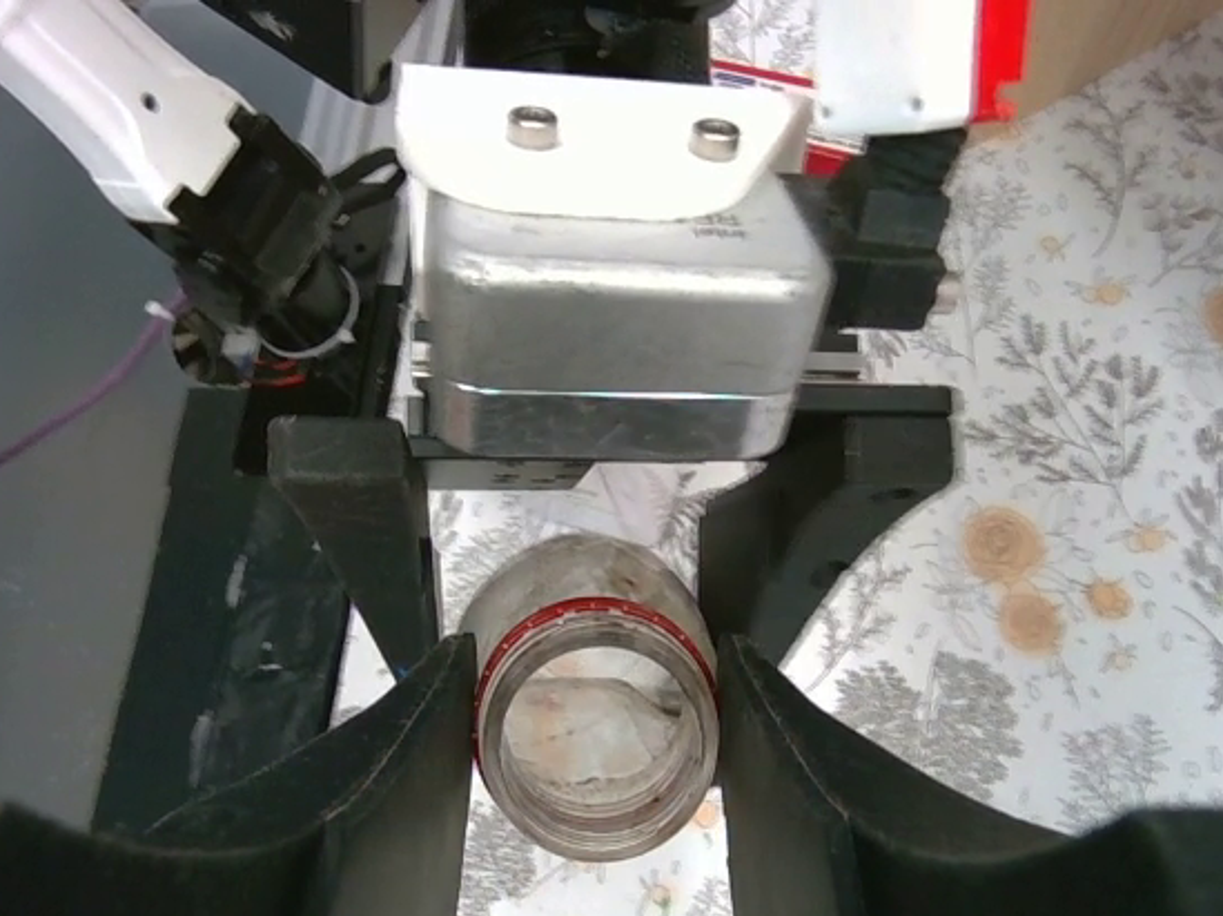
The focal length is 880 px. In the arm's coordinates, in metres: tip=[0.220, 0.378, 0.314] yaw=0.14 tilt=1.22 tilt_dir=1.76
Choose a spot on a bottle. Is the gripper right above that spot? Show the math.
Bottle: pixel (595, 700)
Where the gripper would land: (600, 657)
Error right in the image: about 0.001 m
Error up in the image: about -0.008 m
Image right, in the arm's axes = (cos(yaw), sin(yaw)) = (cos(0.14), sin(0.14)) = (0.990, 0.140)
Image up, in the arm's axes = (-sin(yaw), cos(yaw)) = (-0.140, 0.990)
Move = error right * image right + error up * image up = 0.001 * (0.990, 0.140) + (-0.008) * (-0.140, 0.990) = (0.002, -0.008) m
Goal = tip + move = (0.220, 0.378) + (0.002, -0.008) = (0.222, 0.370) m
Distance to move = sqrt(0.002^2 + (-0.008)^2) = 0.008 m
Lined up (within 0.02 m)? 0.008 < 0.02, so yes
